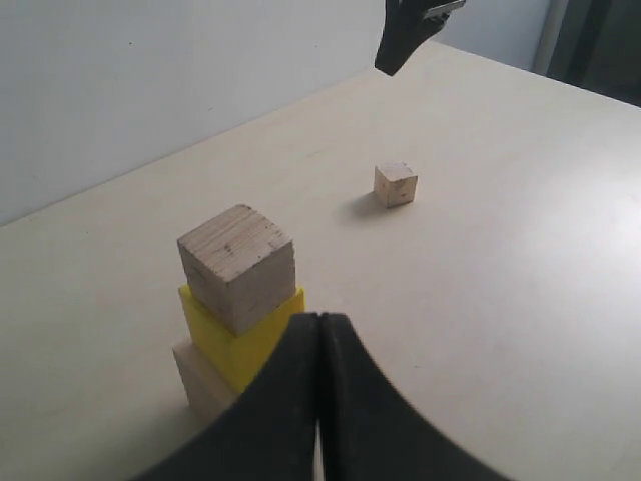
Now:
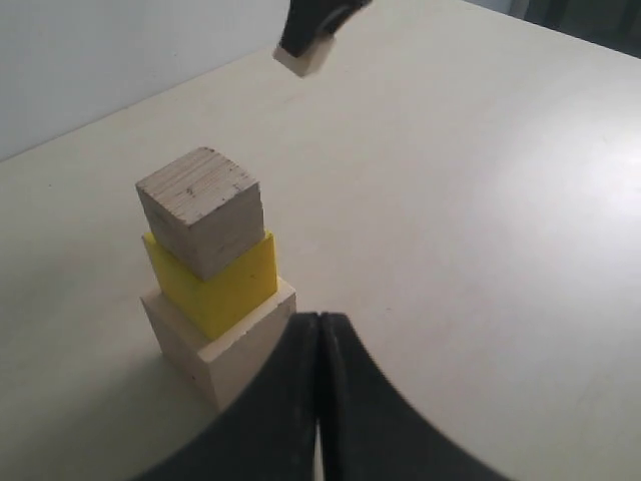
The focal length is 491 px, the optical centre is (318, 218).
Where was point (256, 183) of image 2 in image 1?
[291, 241]
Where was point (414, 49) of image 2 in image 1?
[438, 105]
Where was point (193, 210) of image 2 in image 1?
[231, 267]
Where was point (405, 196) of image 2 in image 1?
[430, 250]
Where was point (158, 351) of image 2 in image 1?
[186, 401]
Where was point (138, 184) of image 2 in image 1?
[180, 241]
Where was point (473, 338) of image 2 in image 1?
[502, 398]
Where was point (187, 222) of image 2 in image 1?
[225, 279]
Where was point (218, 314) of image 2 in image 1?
[249, 367]
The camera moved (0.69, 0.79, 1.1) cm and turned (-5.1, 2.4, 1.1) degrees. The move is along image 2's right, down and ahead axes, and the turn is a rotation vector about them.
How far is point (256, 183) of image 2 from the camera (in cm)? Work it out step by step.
Match in image 1: (291, 241)
Lens distortion: small
Without the rotation = (291, 241) rotated by (5.1, -2.4, -1.1) degrees = (270, 198)
Parallax in y = 198 - 183 = 15 px
Pixels from centre = 198 - 218 = -20 px
Depth = (focal length * move down - pixels from centre * move ahead) / parallax = (491 * 0.79 - (-20) * 1.1) / 15 = (387.89 - (-22)) / 15 = 409.89 / 15 = 27.3 cm
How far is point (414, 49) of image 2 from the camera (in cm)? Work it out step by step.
Match in image 1: (438, 105)
Lens distortion: small
Without the rotation = (438, 105) rotated by (5.1, -2.4, -1.1) degrees = (416, 57)
Parallax in y = 57 - 49 = 8 px, too small to triangulate
Depth: about 81.3 cm
